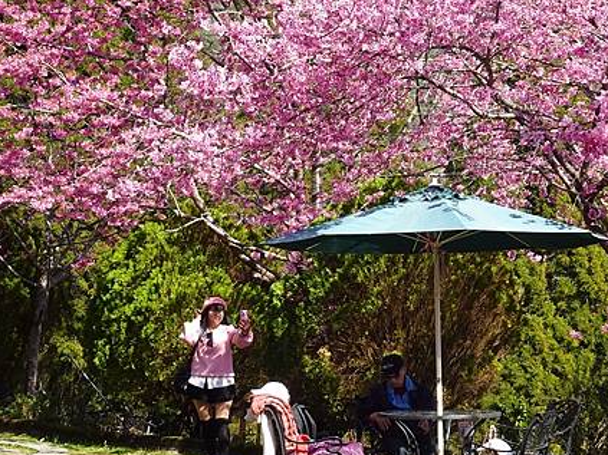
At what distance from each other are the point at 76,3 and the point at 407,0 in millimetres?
7167

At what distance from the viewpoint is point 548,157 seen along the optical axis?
1028 cm

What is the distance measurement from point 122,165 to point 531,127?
518cm

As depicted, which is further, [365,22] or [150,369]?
[150,369]

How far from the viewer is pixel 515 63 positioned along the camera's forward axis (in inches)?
424

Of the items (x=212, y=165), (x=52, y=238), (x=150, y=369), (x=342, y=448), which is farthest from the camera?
(x=52, y=238)

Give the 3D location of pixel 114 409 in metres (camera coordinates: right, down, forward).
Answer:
(-2.11, 2.03, 14.85)

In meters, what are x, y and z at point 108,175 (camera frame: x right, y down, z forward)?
(-2.00, -0.53, 13.68)

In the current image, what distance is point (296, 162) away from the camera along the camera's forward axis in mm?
12399

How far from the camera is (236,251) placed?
14.3m

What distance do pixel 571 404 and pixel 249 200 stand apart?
4.52m

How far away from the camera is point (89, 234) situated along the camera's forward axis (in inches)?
657

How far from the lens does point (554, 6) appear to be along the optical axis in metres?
10.0

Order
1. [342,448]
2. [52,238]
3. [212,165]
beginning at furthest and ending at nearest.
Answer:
[52,238], [212,165], [342,448]

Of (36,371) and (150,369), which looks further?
(36,371)

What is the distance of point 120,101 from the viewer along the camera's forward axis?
13.9m

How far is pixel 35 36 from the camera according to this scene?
50.1ft

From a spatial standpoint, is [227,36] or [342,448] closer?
[342,448]

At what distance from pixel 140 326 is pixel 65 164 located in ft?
9.13

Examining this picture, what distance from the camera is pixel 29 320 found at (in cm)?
1707

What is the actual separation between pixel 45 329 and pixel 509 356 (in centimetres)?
699

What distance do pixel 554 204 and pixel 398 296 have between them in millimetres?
1745

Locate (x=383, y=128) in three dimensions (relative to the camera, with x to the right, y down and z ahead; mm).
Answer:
(795, -998, 13311)
